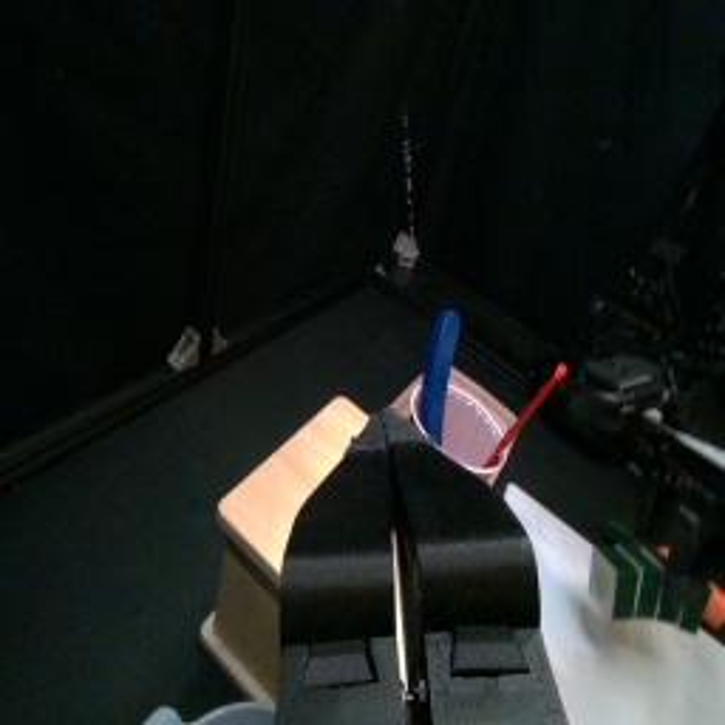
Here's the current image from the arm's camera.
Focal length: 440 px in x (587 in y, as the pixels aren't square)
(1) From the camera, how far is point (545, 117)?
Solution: 758 millimetres
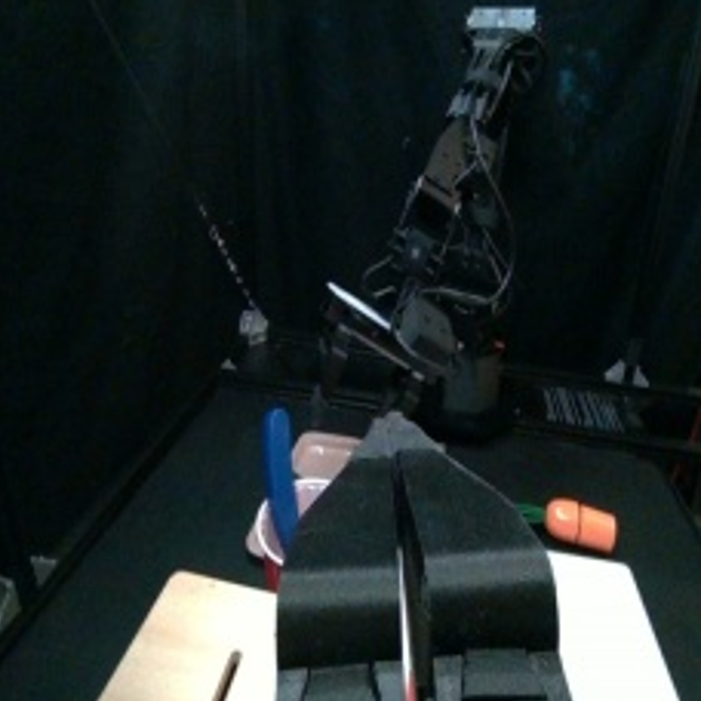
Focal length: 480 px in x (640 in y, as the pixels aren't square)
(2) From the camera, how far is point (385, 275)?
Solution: 854 millimetres
